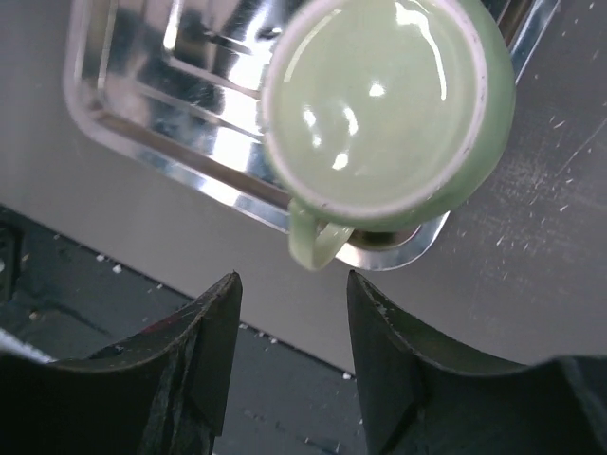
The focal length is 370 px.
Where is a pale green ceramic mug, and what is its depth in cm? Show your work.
Pixel: (386, 103)
Edges: (266, 146), (514, 85)
Span in pixels = sqrt((514 - 266)**2 + (146 - 85)**2) = 255 px
Real span ~ 7.8 cm
Depth = focal length * real span / span in pixels = 370 * 7.8 / 255 = 11.3 cm
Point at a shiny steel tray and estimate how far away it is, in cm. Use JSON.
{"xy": [163, 73], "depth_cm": 23.4}
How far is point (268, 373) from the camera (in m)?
0.256
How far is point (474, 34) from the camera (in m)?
0.097
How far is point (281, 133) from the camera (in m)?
0.126
